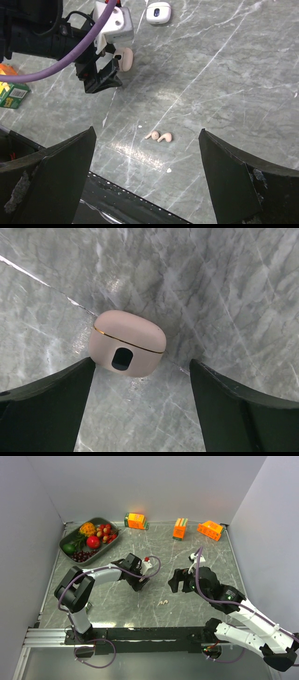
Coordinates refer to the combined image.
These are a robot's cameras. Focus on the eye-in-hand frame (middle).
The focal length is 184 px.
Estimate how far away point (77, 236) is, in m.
0.12
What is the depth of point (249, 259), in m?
0.13
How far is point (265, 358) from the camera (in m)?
0.15
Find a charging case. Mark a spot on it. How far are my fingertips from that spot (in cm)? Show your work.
Where the fingertips would meet: at (141, 362), depth ≈ 14.9 cm
Charging case: at (127, 340), depth ≈ 12.1 cm
Forward = object depth - fingertip depth = 12.1 - 14.9 = -2.8 cm
Right of the fingertips ≈ -0.8 cm
Down from the fingertips ≈ -1.8 cm
Straight-line distance = sqrt(forward^2 + right^2 + down^2) = sqrt((-2.8)^2 + (-0.8)^2 + (-1.8)^2) = 3.4 cm
